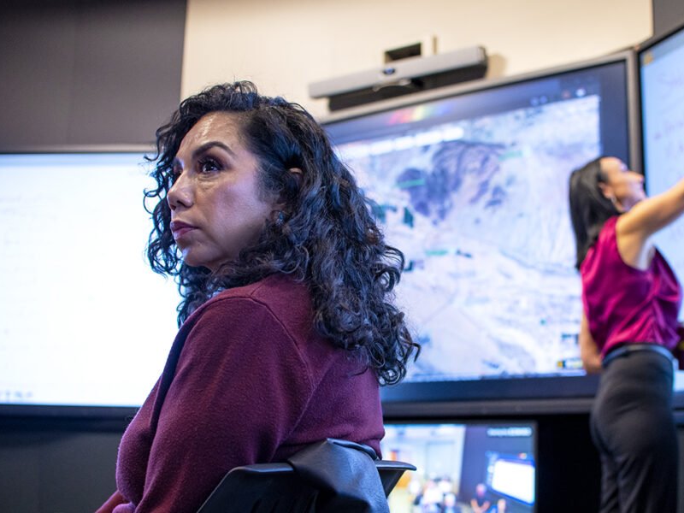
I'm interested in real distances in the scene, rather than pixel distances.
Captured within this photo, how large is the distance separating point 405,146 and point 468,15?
2.12 ft

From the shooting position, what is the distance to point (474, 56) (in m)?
3.50

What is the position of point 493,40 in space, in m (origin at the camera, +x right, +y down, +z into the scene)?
(0.60, -0.85, 3.60)

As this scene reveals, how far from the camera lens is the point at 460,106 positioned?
11.1 feet

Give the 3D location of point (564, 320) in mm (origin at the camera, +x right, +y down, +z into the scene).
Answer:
(722, 207, 2961)

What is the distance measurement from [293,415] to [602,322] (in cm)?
144

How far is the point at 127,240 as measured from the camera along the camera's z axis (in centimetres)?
336

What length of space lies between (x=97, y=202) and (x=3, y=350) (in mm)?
631

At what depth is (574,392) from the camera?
9.54 feet

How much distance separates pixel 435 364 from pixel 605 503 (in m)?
1.07

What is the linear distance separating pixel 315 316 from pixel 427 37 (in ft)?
9.19

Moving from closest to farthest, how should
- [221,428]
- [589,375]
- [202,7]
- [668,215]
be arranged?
[221,428] → [668,215] → [589,375] → [202,7]

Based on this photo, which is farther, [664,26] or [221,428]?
[664,26]

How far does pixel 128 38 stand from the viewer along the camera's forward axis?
427 cm

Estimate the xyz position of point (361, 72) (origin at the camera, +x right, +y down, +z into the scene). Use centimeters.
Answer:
(8, -76, 377)

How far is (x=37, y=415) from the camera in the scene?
324 cm

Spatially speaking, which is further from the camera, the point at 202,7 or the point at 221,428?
the point at 202,7

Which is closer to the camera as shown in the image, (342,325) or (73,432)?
(342,325)

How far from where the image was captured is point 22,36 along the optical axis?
4.23m

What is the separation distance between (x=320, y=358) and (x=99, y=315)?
2.28 meters

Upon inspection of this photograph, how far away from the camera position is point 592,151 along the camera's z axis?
298 centimetres

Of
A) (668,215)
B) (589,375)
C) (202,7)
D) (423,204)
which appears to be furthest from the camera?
(202,7)

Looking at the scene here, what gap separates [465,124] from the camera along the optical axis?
11.0ft
